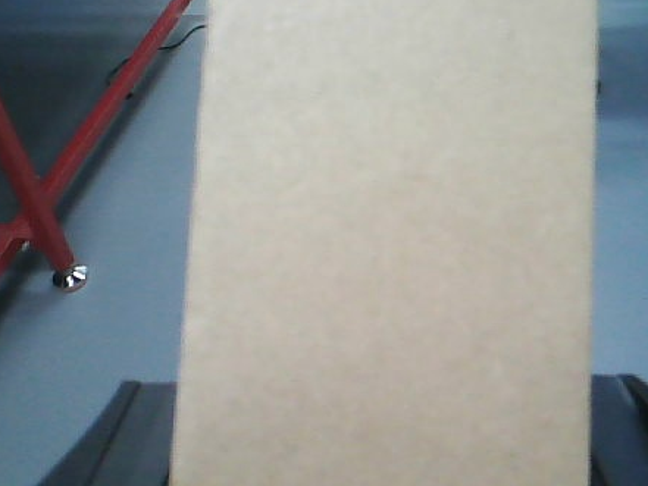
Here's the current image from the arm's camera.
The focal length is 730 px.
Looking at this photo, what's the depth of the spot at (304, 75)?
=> Somewhere near 8.3 centimetres.
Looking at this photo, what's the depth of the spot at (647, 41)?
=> Somewhere near 229.5 centimetres.
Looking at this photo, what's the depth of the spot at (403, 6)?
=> Somewhere near 8.3 centimetres.
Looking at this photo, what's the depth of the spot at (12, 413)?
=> Somewhere near 146.5 centimetres.
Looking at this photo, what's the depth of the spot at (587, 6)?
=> Somewhere near 8.3 centimetres.
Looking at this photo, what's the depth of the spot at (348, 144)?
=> Somewhere near 8.2 centimetres.
